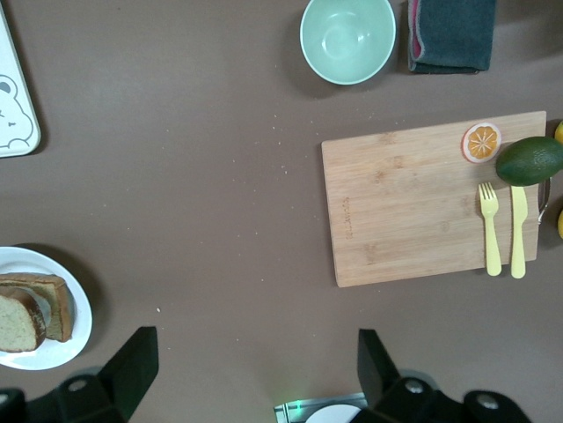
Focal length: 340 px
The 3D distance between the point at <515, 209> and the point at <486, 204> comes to 2.1 inches.
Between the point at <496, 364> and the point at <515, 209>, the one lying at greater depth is the point at <496, 364>.
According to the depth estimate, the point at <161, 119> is 19.9 inches from the camera.
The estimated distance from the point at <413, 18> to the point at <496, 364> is 24.0 inches.
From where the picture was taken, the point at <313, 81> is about 19.4 inches away.
